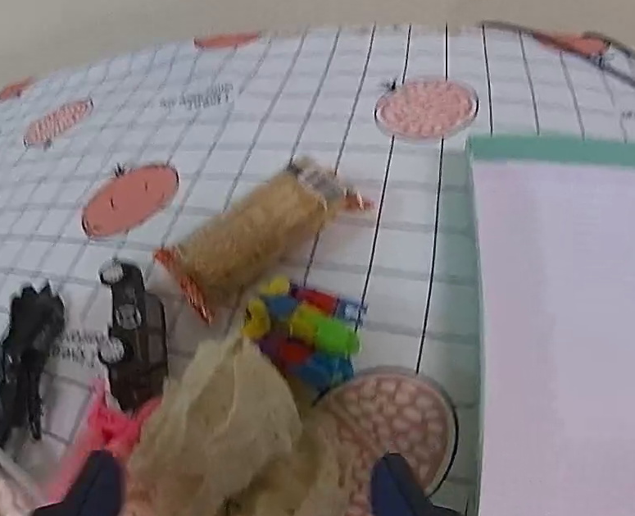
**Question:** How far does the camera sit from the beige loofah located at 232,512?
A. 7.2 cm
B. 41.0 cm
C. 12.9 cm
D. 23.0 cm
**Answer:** C

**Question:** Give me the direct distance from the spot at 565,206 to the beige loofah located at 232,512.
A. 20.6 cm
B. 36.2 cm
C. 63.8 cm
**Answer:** A

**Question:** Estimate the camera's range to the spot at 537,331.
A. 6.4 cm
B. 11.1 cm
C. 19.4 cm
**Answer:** C

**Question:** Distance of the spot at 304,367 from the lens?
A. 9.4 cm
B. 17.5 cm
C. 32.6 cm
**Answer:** B

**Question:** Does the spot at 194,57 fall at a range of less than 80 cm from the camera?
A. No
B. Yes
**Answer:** B

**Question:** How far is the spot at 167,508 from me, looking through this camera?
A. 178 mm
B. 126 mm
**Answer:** B

